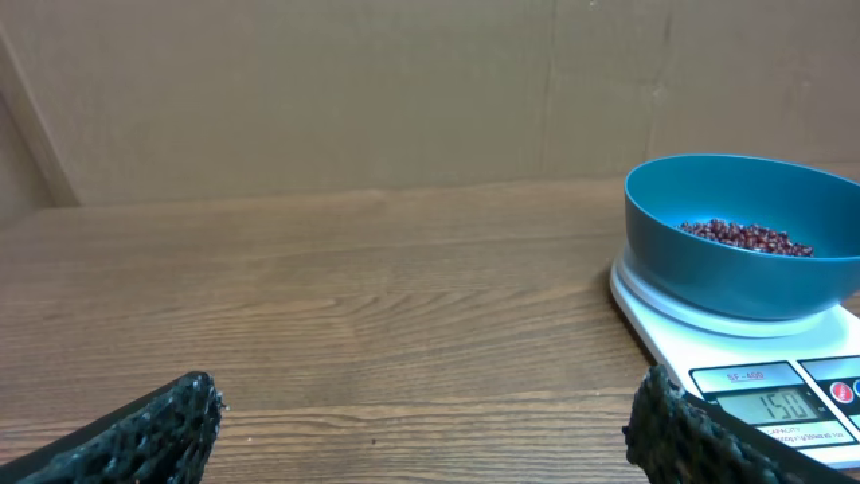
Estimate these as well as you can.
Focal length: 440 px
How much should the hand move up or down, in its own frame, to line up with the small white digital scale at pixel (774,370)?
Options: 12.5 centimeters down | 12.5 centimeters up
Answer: 12.5 centimeters down
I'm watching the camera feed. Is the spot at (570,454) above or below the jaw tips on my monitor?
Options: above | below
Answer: below
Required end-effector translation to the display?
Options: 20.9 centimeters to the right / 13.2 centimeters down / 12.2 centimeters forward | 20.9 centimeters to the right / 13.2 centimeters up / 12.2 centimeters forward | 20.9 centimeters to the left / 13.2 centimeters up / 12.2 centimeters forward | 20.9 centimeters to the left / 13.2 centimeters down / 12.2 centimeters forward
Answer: 20.9 centimeters to the right / 13.2 centimeters down / 12.2 centimeters forward
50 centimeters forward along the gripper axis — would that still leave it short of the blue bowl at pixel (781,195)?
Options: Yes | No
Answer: No
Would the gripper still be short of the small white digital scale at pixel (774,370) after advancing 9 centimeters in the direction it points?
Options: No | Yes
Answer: Yes
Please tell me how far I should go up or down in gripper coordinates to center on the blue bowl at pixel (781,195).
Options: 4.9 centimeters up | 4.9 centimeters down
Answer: 4.9 centimeters down
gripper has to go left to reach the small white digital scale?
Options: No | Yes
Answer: No
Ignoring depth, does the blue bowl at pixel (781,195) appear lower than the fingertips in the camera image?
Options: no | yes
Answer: no
